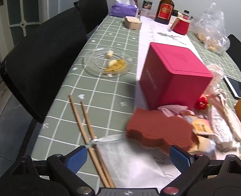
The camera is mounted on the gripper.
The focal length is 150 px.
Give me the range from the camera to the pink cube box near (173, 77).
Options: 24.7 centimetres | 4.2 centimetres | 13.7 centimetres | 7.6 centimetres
24.7 centimetres
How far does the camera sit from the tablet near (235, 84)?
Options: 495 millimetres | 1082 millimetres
495 millimetres
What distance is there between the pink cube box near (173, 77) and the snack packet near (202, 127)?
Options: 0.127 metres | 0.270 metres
0.127 metres
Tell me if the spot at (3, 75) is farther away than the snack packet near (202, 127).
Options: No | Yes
No
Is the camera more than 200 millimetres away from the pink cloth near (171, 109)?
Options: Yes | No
Yes
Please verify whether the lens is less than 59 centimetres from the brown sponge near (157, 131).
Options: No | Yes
Yes
